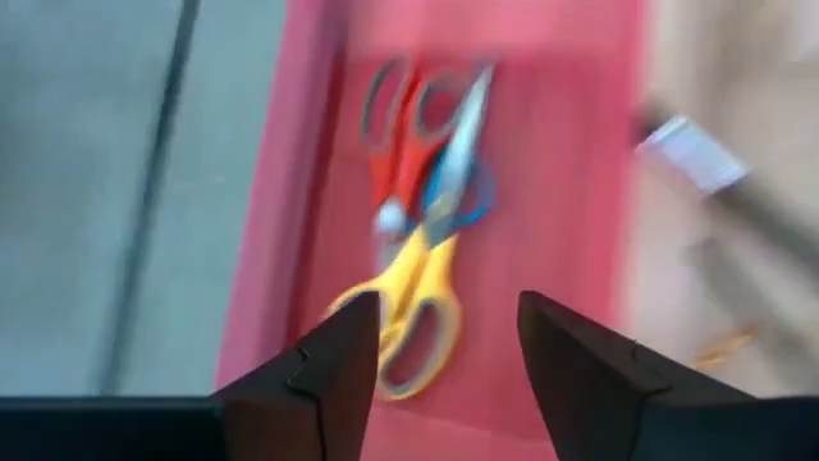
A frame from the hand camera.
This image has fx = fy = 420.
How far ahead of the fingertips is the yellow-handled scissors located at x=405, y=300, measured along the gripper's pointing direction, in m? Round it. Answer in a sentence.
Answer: Measured along the approach axis, the fingertips are short of the yellow-handled scissors located at x=405, y=300 by 0.12 m.
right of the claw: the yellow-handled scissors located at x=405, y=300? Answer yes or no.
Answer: no
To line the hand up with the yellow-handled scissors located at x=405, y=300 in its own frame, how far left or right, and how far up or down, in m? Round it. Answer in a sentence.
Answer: Aligning the claw with the yellow-handled scissors located at x=405, y=300 in the gripper's frame takes 0.02 m left and 0.06 m down.
